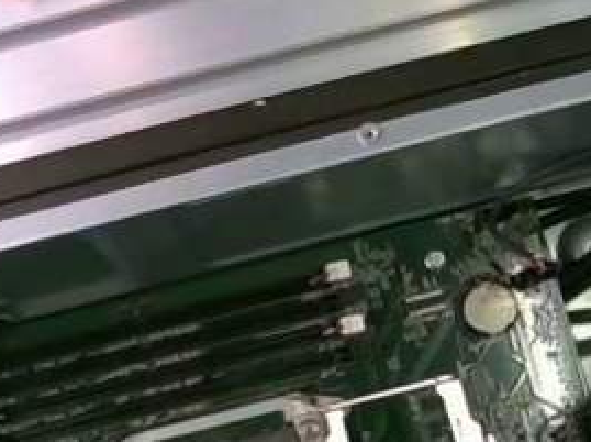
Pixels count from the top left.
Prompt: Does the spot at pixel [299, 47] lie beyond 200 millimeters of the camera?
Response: yes

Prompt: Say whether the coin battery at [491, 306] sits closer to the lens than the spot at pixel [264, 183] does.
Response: no

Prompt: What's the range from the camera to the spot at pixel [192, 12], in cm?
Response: Roughly 38.5 centimeters from the viewpoint.

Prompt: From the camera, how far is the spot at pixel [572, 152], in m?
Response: It's about 0.306 meters away.

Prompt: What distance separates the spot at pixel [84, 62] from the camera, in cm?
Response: 37.8 centimeters.

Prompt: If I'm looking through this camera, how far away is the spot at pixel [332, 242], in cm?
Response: Its depth is about 34.2 centimeters.

